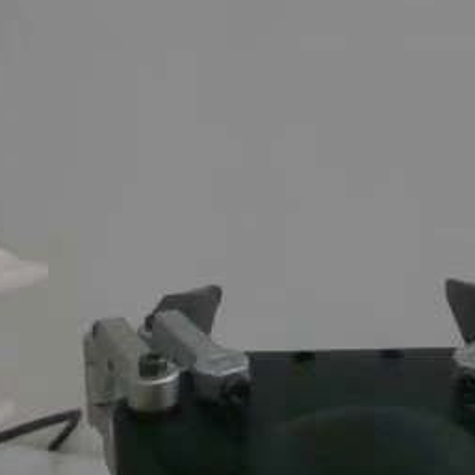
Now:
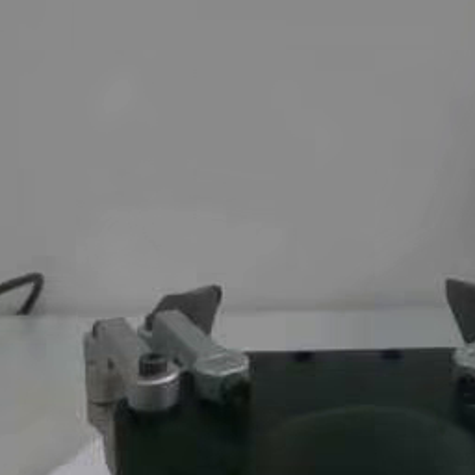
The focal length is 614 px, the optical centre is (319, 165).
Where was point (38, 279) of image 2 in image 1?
[75, 416]
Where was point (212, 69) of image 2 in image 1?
[289, 227]
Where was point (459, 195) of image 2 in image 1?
out of view
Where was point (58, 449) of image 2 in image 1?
out of view
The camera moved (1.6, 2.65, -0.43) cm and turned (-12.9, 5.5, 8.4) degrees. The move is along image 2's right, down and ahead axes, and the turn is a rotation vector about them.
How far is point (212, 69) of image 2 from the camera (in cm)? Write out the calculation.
Match in image 1: (289, 227)
Lens distortion: small
Without the rotation = (289, 227) rotated by (12.9, -5.5, -8.4) degrees = (229, 97)
Parallax in y = 97 - 69 = 28 px
Pixels from centre = 97 - 165 = -68 px
Depth = (focal length × move down - pixels from centre × move ahead) / parallax = (614 × 2.65 - (-68) × (-0.43)) / 28 = (1627.1 - 29.24) / 28 = 1597.86 / 28 = 57.1 cm
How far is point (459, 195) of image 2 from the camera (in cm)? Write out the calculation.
Match in image 1: out of view, so can't triangulate
Estimated depth ≈ 63.0 cm
